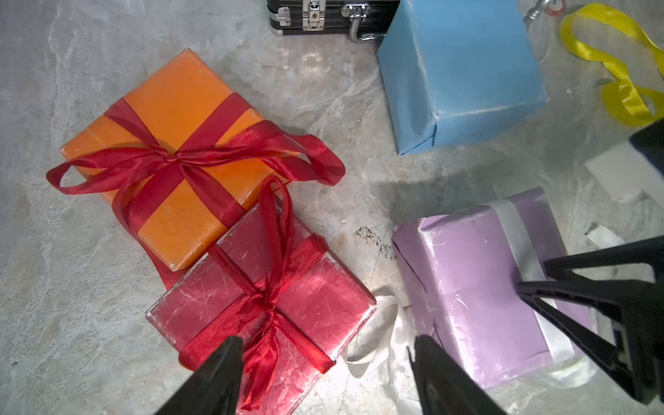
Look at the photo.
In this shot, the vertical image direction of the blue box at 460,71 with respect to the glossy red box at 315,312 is up.
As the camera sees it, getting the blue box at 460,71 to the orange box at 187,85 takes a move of 10.0 inches to the left, 1.0 inches down and 1.0 inches back.
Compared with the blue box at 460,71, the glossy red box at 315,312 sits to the left in the photo.
